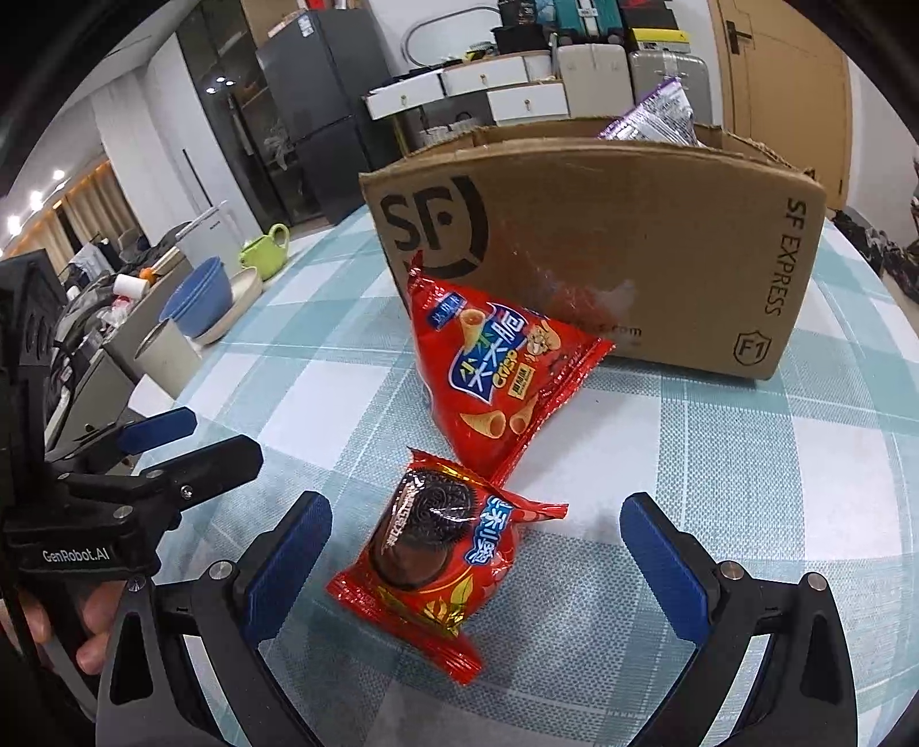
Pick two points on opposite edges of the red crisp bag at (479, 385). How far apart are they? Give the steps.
Actual span ≈ 6.1 cm
Opposite edges: (454, 450), (512, 306)
Span in the image = sqrt((512 - 454)^2 + (450 - 306)^2) = 155 px
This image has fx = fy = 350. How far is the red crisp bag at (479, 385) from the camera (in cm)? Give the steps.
Distance from the camera = focal length * actual span / span in the image = 350 * 6.1 / 155 = 13.8 cm
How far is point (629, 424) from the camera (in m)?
0.157
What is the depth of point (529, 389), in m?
0.140
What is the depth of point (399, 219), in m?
0.143
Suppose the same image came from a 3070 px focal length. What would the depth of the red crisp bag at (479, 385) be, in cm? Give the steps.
Distance from the camera = focal length * actual span / span in the image = 3070 * 6.1 / 155 = 120.8 cm
